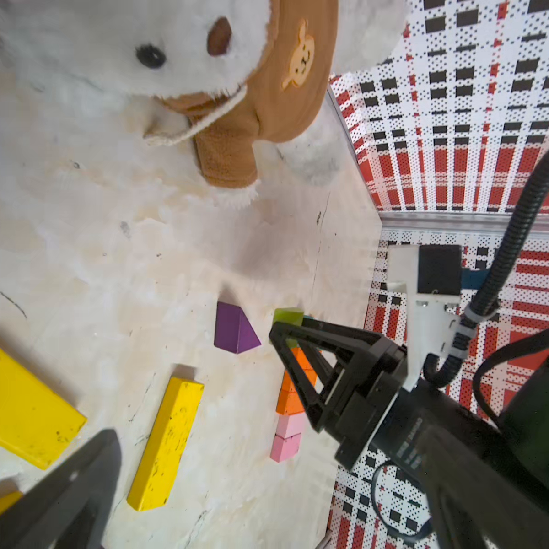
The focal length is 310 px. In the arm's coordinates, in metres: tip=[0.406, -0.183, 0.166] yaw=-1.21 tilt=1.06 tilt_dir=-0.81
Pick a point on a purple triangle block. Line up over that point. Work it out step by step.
Purple triangle block: pixel (235, 334)
Where the gripper would land: (40, 351)
Offset right in the image ~ 0.142 m
Offset up in the image ~ -0.026 m (measured in the arm's xy plane; from this camera angle, the point appears above the landing spot)
Image right, in the arm's axes = (cos(yaw), sin(yaw)) = (cos(-1.21), sin(-1.21)) = (0.353, -0.936)
Image up, in the arm's axes = (-sin(yaw), cos(yaw)) = (0.936, 0.353)
Move = offset right * image right + offset up * image up = 0.142 * (0.353, -0.936) + (-0.026) * (0.936, 0.353) = (0.026, -0.142) m
Goal = tip + move = (0.406, -0.183) + (0.026, -0.142) = (0.432, -0.325) m
Distance to move = sqrt(0.026**2 + (-0.142)**2) = 0.144 m
Lined up before the move (within 0.02 m)? 0.144 >= 0.02, so no
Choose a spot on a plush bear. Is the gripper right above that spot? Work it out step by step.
Plush bear: pixel (235, 63)
Where the gripper would land: (40, 351)
Offset right in the image ~ 0.050 m
Offset up in the image ~ 0.136 m
Image right, in the arm's axes = (cos(yaw), sin(yaw)) = (cos(-1.21), sin(-1.21)) = (0.353, -0.936)
Image up, in the arm's axes = (-sin(yaw), cos(yaw)) = (0.936, 0.353)
Move = offset right * image right + offset up * image up = 0.050 * (0.353, -0.936) + 0.136 * (0.936, 0.353) = (0.145, 0.001) m
Goal = tip + move = (0.406, -0.183) + (0.145, 0.001) = (0.551, -0.182) m
Distance to move = sqrt(0.145**2 + 0.001**2) = 0.145 m
Lined up (within 0.02 m)? 0.145 >= 0.02, so no
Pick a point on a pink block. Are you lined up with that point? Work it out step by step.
Pink block: pixel (287, 447)
Where the gripper would land: (40, 351)
Offset right in the image ~ 0.279 m
Offset up in the image ~ -0.218 m
Image right, in the arm's axes = (cos(yaw), sin(yaw)) = (cos(-1.21), sin(-1.21)) = (0.353, -0.936)
Image up, in the arm's axes = (-sin(yaw), cos(yaw)) = (0.936, 0.353)
Move = offset right * image right + offset up * image up = 0.279 * (0.353, -0.936) + (-0.218) * (0.936, 0.353) = (-0.106, -0.338) m
Goal = tip + move = (0.406, -0.183) + (-0.106, -0.338) = (0.300, -0.521) m
Distance to move = sqrt((-0.106)**2 + (-0.338)**2) = 0.354 m
Lined up (within 0.02 m)? 0.354 >= 0.02, so no
